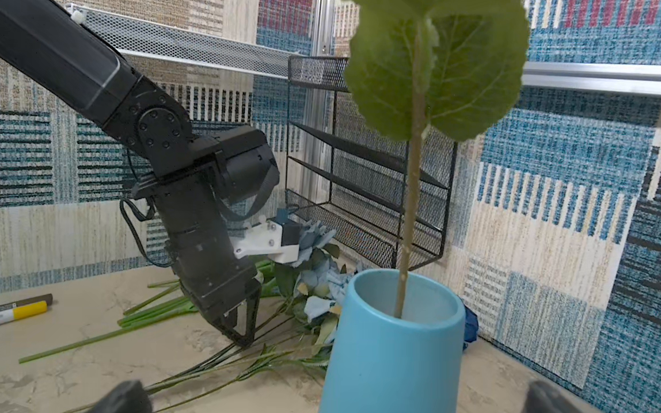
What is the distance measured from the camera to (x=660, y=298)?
0.47 meters

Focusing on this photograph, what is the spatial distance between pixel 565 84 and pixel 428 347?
41.6cm

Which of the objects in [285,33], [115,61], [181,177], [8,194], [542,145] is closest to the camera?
[115,61]

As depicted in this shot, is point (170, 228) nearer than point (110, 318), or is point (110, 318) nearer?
point (170, 228)

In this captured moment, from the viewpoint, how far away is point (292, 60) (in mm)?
764

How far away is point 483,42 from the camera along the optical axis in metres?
0.13

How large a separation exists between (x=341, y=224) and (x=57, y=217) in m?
0.53

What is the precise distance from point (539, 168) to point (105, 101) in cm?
54.9

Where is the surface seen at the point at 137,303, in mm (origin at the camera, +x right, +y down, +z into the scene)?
(-292, 136, 599)

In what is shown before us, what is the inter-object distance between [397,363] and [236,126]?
0.70 m

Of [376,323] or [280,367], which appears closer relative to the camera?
[376,323]

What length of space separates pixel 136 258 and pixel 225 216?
467 mm

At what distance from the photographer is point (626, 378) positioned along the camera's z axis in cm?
50.4

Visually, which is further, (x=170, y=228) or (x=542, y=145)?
(x=542, y=145)

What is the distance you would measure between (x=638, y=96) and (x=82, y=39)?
0.59 meters

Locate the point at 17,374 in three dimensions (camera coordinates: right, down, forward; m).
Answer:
(-0.350, 0.175, 0.447)

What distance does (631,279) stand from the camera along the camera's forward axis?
0.49 meters

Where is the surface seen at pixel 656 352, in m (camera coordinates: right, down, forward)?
(0.398, 0.166, 0.478)

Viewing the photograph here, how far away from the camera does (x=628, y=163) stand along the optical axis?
0.48m

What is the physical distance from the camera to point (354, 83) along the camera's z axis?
14.7 centimetres

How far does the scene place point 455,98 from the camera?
14.2cm

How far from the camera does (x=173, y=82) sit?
28.63 inches

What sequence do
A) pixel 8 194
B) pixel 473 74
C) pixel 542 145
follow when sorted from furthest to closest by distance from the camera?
pixel 8 194 > pixel 542 145 > pixel 473 74
